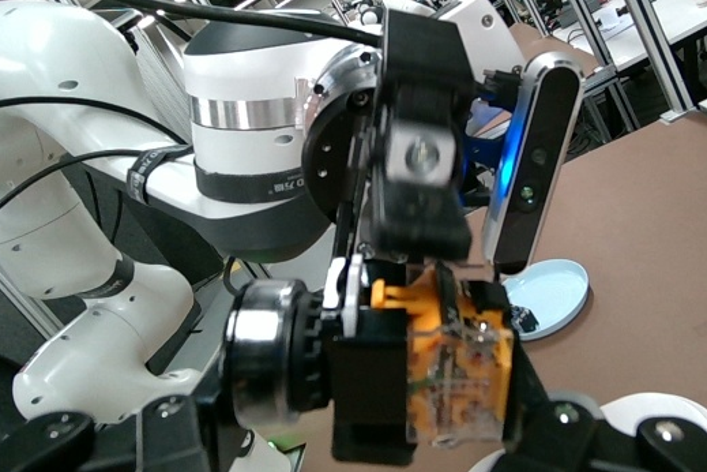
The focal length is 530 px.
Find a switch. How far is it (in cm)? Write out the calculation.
Position in the image: (448, 373)
Opposite edges: (408, 368), (512, 340)
Apparent span = √((512 - 408)² + (368 - 340)²) = 108 px
Real span ≈ 2.4 cm
Depth = focal length × real span / apparent span = 530 × 2.4 / 108 = 11.8 cm
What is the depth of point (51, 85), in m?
0.41
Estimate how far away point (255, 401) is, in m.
0.11
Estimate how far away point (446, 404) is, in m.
0.12
